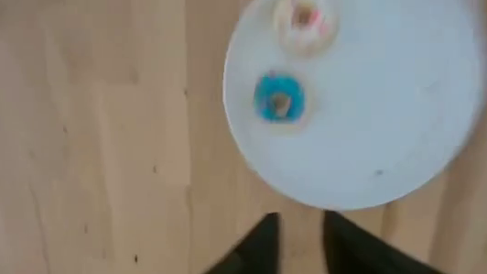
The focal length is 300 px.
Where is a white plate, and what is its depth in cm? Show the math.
Pixel: (395, 81)
Endpoints: (224, 104), (482, 104)
Apparent size = 482 - 224 = 258 px
Real size ≈ 23.7 cm
Depth = focal length * real size / apparent size = 300 * 23.7 / 258 = 27.6 cm
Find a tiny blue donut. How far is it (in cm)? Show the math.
Pixel: (279, 93)
Endpoints: (254, 97), (305, 97)
Apparent size = 305 - 254 = 51 px
Real size ≈ 4.4 cm
Depth = focal length * real size / apparent size = 300 * 4.4 / 51 = 25.9 cm
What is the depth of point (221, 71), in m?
0.273
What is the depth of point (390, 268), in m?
0.063
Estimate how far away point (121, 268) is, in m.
0.374
